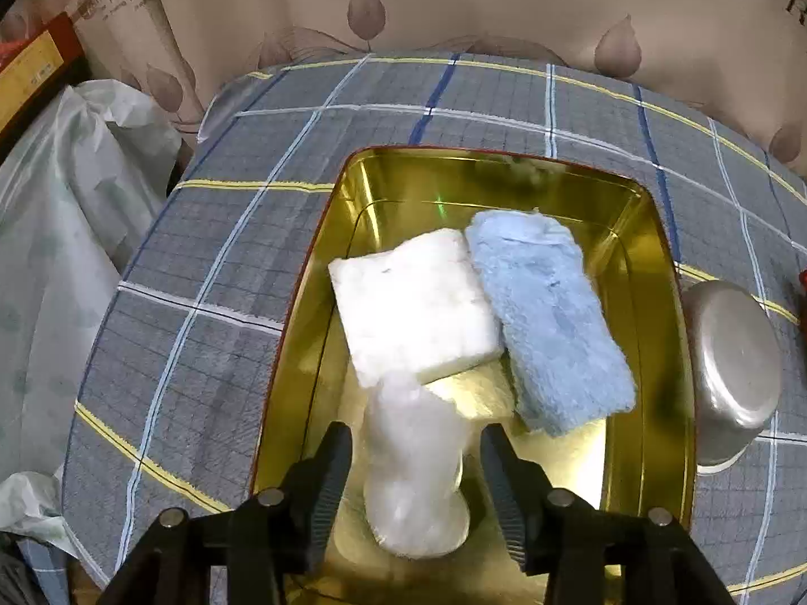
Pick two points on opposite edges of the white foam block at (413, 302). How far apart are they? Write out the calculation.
Physical size ≈ 6.8 cm
Opposite edges: (397, 246), (436, 379)
Size in the image = √((436 − 397)² + (379 − 246)²) = 139 px
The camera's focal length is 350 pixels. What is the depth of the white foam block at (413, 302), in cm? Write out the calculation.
Depth = focal length × physical size / size in the image = 350 × 6.8 / 139 = 17.1 cm
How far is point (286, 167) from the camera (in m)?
0.242
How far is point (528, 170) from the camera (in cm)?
17.0
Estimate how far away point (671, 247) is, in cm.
19.3
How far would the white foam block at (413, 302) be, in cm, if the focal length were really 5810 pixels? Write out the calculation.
Depth = focal length × physical size / size in the image = 5810 × 6.8 / 139 = 284.2 cm
